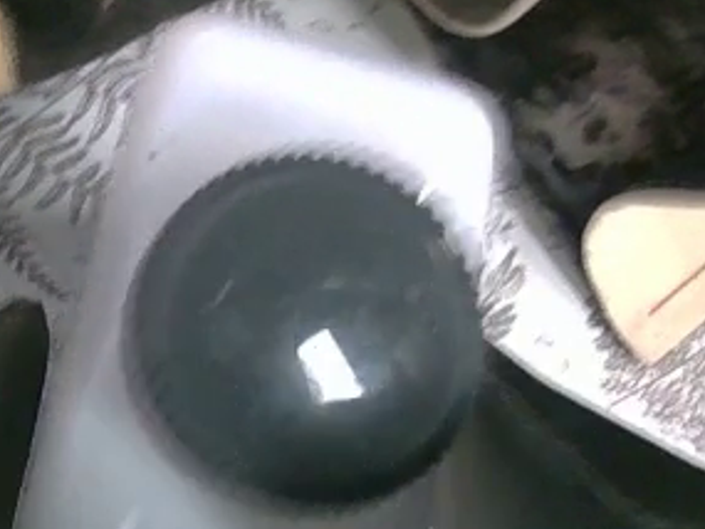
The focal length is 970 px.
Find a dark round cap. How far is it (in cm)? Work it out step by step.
Pixel: (303, 327)
Edge pixels: (158, 236), (459, 427)
Size in the image = sqrt((459 - 158)^2 + (427 - 236)^2) = 356 px
Physical size ≈ 3.4 cm
Depth = focal length * physical size / size in the image = 970 * 3.4 / 356 = 9.3 cm
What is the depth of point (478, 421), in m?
0.098
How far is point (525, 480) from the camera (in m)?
0.083
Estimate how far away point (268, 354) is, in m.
0.087
